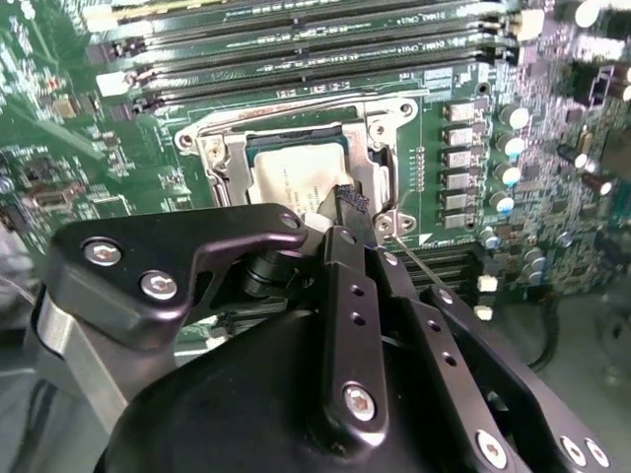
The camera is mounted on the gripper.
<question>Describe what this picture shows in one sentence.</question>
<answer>A black robotic hand reaches over a green computer motherboard, with its fingers near a silver processor in a metal socket frame.</answer>
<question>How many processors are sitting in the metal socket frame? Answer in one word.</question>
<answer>One</answer>
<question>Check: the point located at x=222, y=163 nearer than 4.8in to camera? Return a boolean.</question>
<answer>False</answer>
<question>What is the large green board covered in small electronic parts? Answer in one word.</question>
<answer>Motherboard</answer>
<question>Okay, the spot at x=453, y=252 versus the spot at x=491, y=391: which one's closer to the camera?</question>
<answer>It looks like the spot at x=491, y=391 is nearer.</answer>
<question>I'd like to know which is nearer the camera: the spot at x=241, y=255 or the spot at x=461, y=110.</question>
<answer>The spot at x=241, y=255 is the nearer one.</answer>
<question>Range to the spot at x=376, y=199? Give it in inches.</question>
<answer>It's roughly 6.7in from the lens.</answer>
